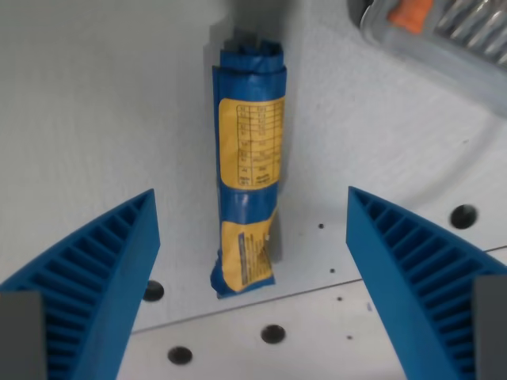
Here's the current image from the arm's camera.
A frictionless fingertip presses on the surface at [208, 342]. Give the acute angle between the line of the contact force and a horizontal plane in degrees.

Approx. 90 degrees.

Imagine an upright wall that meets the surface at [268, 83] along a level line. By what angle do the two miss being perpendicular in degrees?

Approx. 19 degrees.

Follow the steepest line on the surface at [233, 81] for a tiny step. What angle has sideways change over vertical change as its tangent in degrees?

Approx. 58 degrees.

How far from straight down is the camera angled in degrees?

Approx. 27 degrees.

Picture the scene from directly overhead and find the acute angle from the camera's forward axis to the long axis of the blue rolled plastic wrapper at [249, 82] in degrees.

Approx. 4 degrees.

